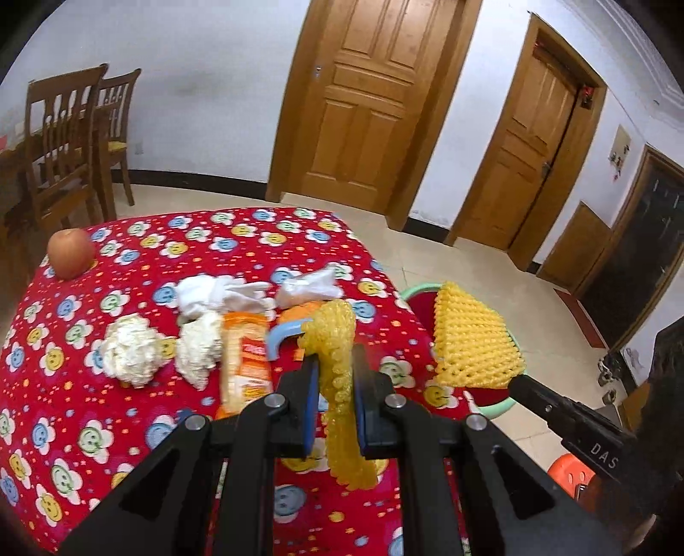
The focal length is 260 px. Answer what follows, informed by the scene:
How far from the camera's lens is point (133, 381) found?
5.81 inches

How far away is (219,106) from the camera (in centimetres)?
125.5

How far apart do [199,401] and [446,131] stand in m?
1.751

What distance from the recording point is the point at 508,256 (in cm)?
215.1

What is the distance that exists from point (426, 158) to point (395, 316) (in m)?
1.518

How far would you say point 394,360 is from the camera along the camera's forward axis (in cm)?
25.9

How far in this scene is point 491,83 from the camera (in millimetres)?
1081

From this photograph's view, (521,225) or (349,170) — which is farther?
(521,225)

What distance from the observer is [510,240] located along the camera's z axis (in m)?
2.122

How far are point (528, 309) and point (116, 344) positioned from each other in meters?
2.080

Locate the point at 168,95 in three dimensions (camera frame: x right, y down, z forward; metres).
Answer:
(-1.139, -1.251, 1.131)

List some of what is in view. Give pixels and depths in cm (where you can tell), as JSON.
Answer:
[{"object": "apple", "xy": [71, 253]}, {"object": "bench", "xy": [128, 265], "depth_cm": 26.1}, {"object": "clear plastic bag", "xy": [310, 287]}, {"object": "white tissue", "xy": [214, 295], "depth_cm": 21.6}, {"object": "orange snack wrapper", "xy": [248, 364], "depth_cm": 18.5}, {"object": "yellow foam net", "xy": [340, 385]}]

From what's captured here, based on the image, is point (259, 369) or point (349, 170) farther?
point (349, 170)

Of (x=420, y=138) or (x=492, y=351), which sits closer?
(x=492, y=351)

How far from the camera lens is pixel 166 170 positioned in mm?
1496

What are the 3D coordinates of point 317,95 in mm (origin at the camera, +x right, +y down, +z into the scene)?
(-139, -1236, 1405)

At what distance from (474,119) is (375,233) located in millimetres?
1040

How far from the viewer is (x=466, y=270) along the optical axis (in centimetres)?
166.9
